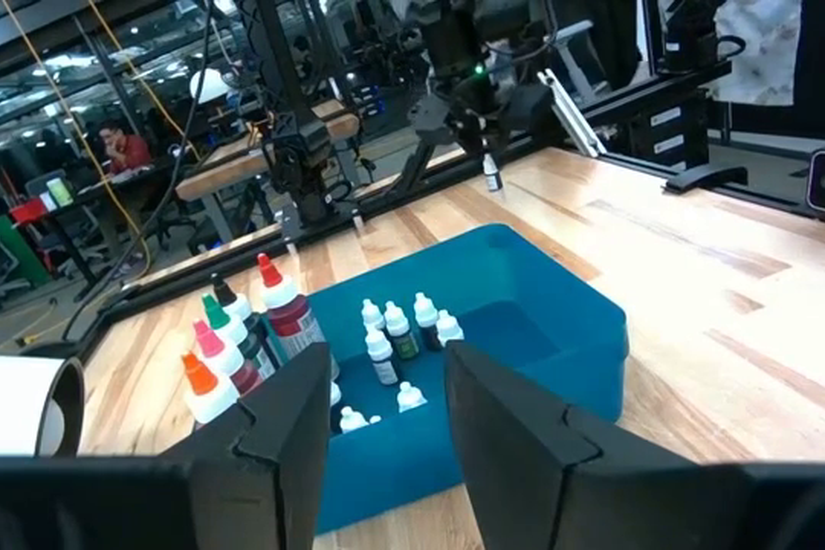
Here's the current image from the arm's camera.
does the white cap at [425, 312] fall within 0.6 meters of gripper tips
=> Yes
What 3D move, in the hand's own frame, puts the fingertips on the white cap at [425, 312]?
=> 0.052 meters right, then 0.103 meters down, then 0.265 meters forward
